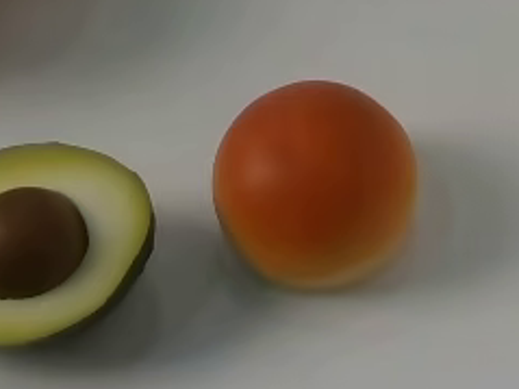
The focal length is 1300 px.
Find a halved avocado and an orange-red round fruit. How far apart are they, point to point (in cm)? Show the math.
Halved avocado: at (46, 222), depth ≈ 39.2 cm
Orange-red round fruit: at (315, 161), depth ≈ 39.6 cm
Offset across the image ≈ 8.2 cm
Depth offset = 39.6 - 39.2 = 0.4 cm
Distance = sqrt(offset across the image^2 + depth offset^2) = sqrt(8.2^2 + 0.4^2) = 8.2 cm
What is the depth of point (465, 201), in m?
0.45
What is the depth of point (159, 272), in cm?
43.1
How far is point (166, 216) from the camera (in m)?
0.45
